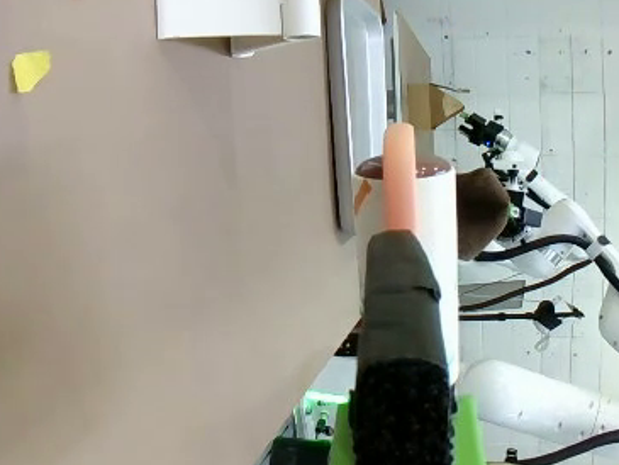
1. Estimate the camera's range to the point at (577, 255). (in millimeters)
1222 millimeters
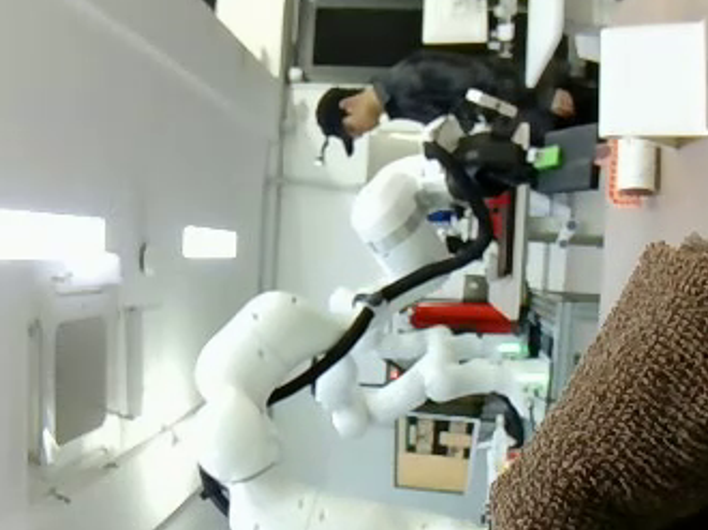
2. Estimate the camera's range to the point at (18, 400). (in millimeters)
2709 millimeters
